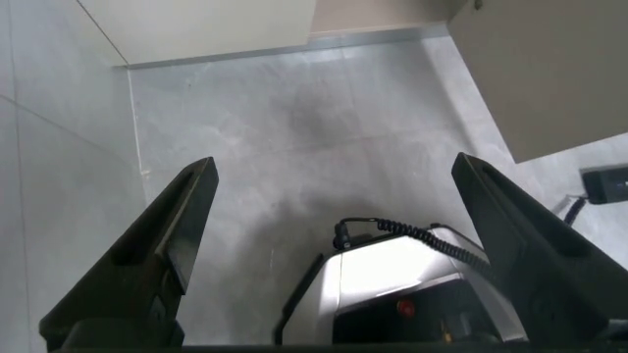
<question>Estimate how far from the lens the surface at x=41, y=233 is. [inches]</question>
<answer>15 inches.</answer>
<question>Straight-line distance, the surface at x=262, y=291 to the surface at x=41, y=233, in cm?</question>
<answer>46 centimeters.</answer>
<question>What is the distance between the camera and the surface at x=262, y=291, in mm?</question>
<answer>738 millimeters.</answer>
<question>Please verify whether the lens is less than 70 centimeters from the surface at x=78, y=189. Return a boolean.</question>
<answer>True</answer>
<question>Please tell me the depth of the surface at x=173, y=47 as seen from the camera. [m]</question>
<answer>0.64 meters.</answer>
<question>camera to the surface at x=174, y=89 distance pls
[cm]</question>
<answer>79 centimeters.</answer>
